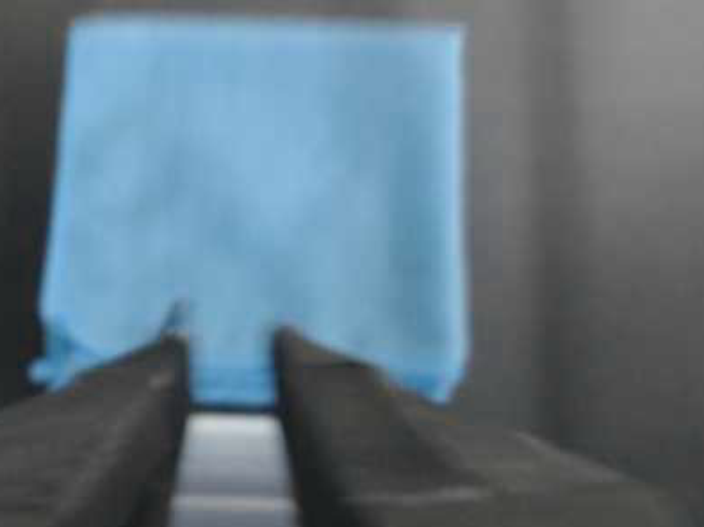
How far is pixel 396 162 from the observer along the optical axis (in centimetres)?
43.4

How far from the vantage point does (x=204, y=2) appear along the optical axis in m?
0.461

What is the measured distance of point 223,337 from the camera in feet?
1.312

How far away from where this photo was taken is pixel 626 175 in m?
0.445

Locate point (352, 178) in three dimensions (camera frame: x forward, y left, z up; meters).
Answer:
(0.430, 0.000, 0.032)

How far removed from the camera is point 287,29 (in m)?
0.455

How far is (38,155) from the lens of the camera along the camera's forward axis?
432mm

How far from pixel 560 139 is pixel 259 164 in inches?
4.62

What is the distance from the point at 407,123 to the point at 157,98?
3.82 inches

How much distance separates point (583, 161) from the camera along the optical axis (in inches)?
17.55

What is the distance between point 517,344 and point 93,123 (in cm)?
18.1

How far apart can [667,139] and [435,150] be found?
0.091 m

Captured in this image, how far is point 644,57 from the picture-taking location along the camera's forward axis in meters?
0.465

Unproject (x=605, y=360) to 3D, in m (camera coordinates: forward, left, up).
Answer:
(0.414, -0.090, -0.035)

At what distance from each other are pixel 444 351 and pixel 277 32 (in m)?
0.146

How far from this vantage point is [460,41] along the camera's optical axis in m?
0.462

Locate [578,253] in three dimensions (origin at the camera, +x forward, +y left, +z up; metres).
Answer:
(0.430, -0.084, 0.004)

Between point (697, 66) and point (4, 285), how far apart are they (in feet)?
0.929
